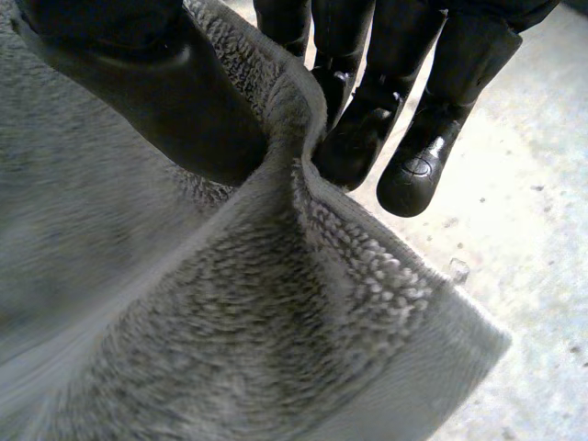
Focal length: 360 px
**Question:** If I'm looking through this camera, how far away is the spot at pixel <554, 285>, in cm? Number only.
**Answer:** 61.2

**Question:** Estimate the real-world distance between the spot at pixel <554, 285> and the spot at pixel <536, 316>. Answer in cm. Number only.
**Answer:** 7.4

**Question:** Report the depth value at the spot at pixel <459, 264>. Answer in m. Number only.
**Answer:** 0.632

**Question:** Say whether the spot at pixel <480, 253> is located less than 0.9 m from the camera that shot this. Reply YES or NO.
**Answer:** YES

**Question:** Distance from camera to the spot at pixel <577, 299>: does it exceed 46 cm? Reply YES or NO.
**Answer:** YES

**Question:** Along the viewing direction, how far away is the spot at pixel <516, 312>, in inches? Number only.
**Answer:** 23.2

